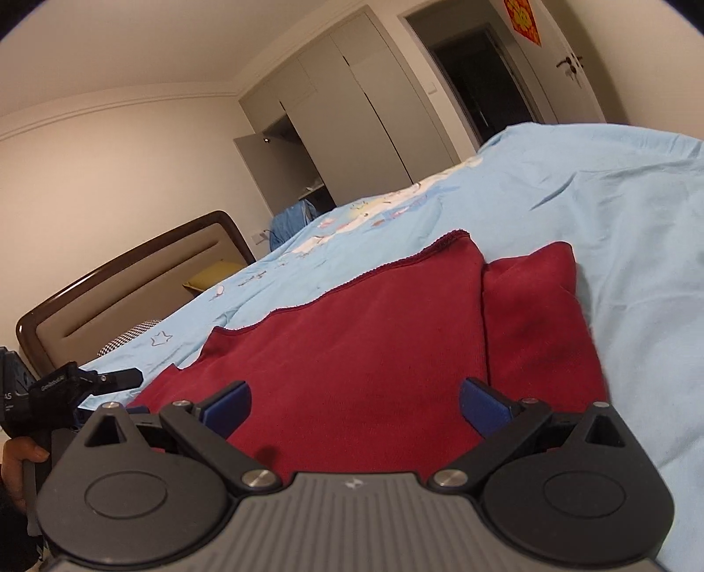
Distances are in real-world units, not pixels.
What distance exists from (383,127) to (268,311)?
272.9 centimetres

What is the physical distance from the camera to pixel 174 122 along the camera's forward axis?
2.365 meters

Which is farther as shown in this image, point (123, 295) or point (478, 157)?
point (123, 295)

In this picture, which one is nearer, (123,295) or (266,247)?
(123,295)

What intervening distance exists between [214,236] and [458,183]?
205.1cm

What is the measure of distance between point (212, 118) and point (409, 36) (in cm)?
211.8

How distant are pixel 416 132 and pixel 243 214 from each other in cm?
177.4

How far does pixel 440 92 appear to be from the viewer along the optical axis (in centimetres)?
233.5

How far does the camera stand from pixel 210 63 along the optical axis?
7.830 feet

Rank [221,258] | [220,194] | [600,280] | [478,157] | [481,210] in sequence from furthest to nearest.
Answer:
[220,194], [221,258], [478,157], [481,210], [600,280]

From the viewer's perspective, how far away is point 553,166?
0.413m

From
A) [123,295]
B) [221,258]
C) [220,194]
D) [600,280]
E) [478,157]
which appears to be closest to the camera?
[600,280]

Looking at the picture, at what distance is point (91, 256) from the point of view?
167.3 centimetres

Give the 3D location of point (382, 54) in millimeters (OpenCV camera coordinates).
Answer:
(250, -2293, 2315)

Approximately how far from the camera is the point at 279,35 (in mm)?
2467

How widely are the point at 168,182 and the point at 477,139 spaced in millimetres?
2776

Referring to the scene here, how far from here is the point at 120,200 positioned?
1.904 meters

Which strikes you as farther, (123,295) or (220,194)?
(220,194)

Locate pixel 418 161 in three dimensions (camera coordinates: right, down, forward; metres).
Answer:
(0.580, -1.317, 2.729)

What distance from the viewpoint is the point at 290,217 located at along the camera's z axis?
2955mm

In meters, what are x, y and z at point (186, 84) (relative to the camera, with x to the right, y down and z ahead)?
(-1.772, -2.325, 2.482)

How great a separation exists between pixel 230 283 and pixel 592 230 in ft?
4.363

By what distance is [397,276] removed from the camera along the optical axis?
28.3cm
